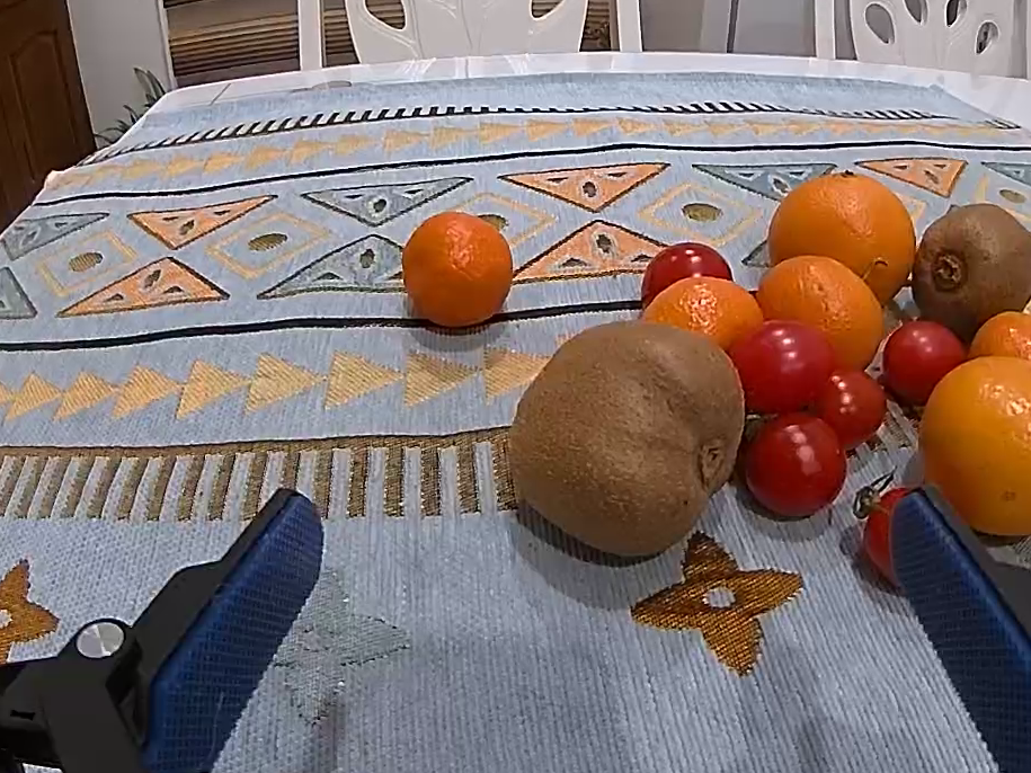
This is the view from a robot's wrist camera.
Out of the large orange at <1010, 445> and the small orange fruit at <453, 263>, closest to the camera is the large orange.
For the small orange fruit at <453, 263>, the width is 3.8 cm.
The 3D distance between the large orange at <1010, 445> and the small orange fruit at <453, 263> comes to 18.1 cm.
